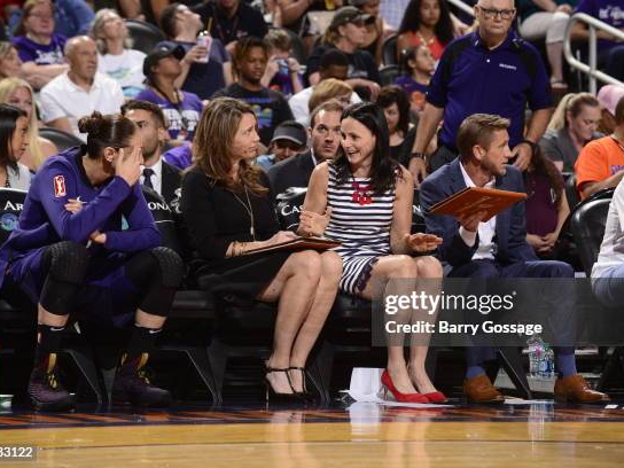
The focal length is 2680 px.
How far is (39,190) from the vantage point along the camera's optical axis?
12.3 metres

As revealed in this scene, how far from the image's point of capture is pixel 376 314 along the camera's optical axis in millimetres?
13266

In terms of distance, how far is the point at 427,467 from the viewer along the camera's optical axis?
8188 mm

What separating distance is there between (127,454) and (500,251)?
5.75 meters

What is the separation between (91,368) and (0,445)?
12.6ft

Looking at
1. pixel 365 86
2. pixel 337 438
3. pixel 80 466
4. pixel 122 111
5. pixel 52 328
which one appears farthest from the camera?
pixel 365 86

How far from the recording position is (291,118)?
65.9 feet

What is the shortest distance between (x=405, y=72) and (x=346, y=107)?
282 inches

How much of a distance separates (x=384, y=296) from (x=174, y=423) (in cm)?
271

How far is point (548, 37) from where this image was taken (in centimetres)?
2488

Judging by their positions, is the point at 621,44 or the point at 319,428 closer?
the point at 319,428

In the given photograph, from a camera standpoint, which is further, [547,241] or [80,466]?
[547,241]

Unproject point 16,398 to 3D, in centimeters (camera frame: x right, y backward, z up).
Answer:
(-145, -1312, -81)

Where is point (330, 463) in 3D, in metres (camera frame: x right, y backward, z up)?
(0.06, -8.27, -0.71)

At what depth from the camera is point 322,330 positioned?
13.6 m

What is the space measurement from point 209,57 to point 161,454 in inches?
516

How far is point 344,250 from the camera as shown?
13828mm

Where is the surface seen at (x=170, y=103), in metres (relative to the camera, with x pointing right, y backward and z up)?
(-1.01, -19.09, 0.93)

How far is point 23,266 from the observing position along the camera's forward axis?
40.0 ft

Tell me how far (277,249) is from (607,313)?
6.55 feet

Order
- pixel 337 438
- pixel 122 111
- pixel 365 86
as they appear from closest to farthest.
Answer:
pixel 337 438 < pixel 122 111 < pixel 365 86

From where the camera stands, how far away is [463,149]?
1415cm

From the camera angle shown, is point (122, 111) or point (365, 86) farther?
point (365, 86)
